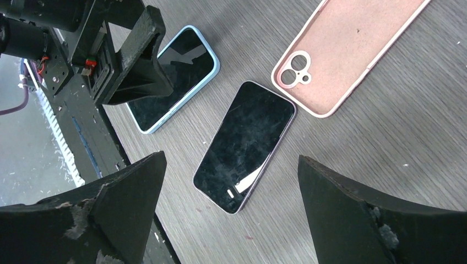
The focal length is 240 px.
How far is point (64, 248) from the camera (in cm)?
6.4
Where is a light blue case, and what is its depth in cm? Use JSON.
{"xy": [216, 68], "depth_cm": 28.4}
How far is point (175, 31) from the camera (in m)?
0.32
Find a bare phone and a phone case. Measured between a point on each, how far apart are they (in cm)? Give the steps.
Bare phone: pixel (260, 115), depth ≈ 26.2 cm
Phone case: pixel (351, 31), depth ≈ 22.5 cm
Gap across the image ≈ 11.3 cm
Depth gap = 26.2 − 22.5 = 3.7 cm
Distance = √(gap across the image² + depth gap²) = √(11.3² + 3.7²) = 11.9 cm
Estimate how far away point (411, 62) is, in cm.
20.7
